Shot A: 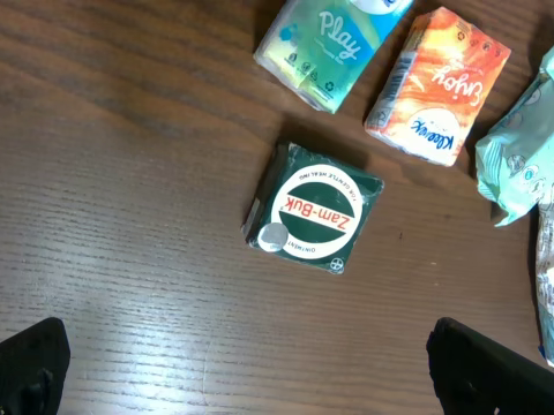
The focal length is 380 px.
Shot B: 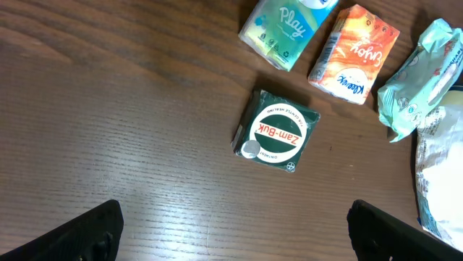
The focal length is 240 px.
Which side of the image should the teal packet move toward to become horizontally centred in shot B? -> left
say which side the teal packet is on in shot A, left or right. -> right
